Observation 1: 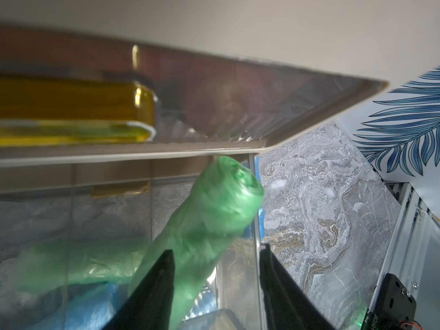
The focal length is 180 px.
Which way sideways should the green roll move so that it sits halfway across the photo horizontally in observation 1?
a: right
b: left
a: right
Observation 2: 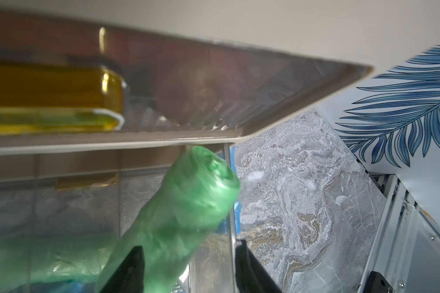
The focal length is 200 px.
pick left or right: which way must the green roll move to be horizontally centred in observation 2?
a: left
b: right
b: right
